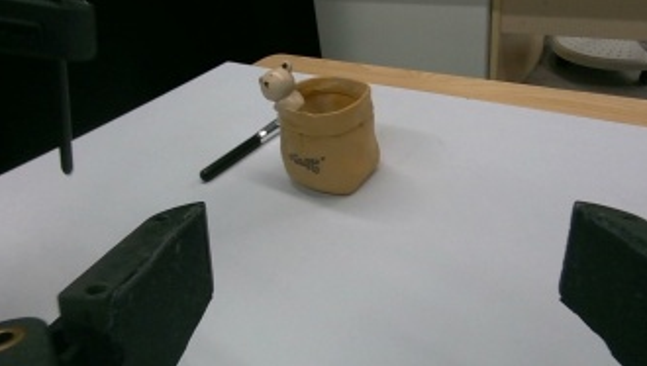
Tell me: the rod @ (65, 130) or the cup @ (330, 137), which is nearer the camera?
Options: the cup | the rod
the rod
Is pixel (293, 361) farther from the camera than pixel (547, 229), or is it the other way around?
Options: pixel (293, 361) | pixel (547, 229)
pixel (547, 229)
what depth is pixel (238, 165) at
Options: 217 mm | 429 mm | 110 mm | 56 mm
429 mm
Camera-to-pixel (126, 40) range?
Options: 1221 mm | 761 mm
1221 mm
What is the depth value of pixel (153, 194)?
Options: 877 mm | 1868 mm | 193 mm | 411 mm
411 mm
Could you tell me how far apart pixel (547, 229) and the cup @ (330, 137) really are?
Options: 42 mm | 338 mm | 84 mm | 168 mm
168 mm
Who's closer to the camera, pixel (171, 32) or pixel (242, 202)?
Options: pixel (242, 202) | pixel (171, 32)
pixel (242, 202)
